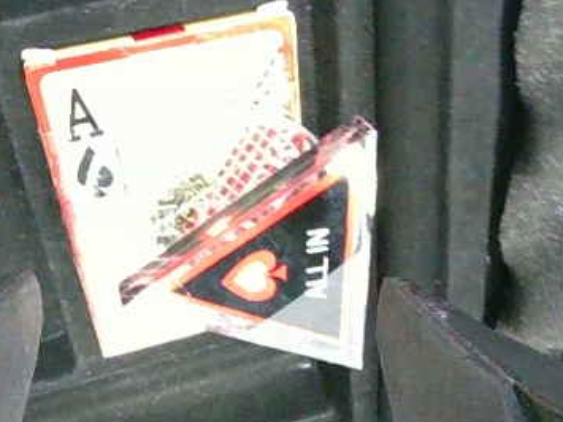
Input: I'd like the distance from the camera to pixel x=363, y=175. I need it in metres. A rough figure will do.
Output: 0.16 metres
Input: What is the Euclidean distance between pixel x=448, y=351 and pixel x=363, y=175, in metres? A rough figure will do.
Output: 0.06 metres
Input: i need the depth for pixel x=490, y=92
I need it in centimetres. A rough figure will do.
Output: 16 centimetres
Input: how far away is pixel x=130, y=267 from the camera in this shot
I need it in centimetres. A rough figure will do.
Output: 18 centimetres
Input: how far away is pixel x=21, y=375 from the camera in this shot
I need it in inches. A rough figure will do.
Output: 5 inches
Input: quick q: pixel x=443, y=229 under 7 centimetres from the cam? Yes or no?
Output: no
